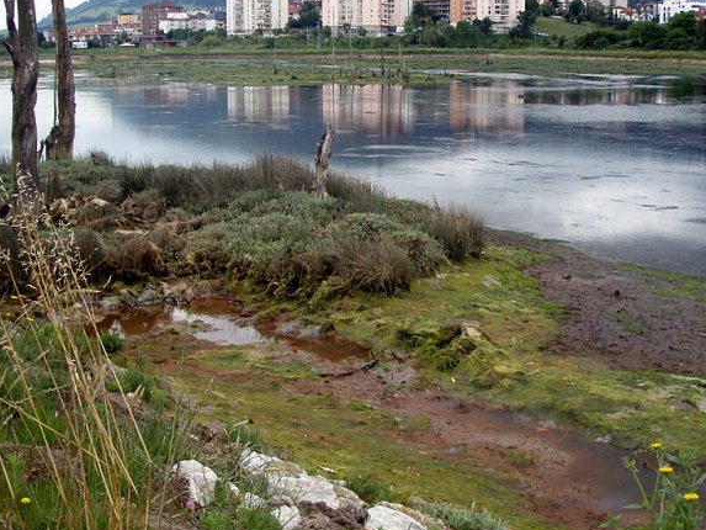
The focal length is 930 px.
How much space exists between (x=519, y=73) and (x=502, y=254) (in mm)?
61552

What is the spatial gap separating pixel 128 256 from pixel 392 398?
492 centimetres

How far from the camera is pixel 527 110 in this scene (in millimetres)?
39745

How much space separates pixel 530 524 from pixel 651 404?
7.78ft

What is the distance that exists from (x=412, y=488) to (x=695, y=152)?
74.6 feet

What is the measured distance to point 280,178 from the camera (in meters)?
15.3

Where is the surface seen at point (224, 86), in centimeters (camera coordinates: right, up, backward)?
(-783, 1088, -5648)

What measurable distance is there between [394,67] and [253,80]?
62.3 feet

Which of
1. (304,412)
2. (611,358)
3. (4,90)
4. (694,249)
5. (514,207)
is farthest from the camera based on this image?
(4,90)

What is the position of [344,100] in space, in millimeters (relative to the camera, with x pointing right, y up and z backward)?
(-430, 8203, -46030)

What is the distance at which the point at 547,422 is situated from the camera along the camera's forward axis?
733 centimetres

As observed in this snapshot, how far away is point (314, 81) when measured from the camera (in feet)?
195

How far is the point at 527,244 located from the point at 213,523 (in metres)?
11.0

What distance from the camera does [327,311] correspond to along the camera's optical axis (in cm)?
1027

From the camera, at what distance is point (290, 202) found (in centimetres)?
1349

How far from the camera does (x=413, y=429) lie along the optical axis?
712 cm

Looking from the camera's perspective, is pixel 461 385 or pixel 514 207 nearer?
pixel 461 385

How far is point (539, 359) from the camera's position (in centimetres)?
867

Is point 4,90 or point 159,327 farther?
point 4,90

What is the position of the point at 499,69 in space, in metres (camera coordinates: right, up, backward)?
(12.24, 16.30, -76.73)

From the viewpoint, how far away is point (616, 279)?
11.9 meters

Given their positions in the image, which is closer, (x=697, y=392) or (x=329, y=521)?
(x=329, y=521)

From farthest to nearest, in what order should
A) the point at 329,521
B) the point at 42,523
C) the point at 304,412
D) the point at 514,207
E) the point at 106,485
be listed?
1. the point at 514,207
2. the point at 304,412
3. the point at 329,521
4. the point at 42,523
5. the point at 106,485
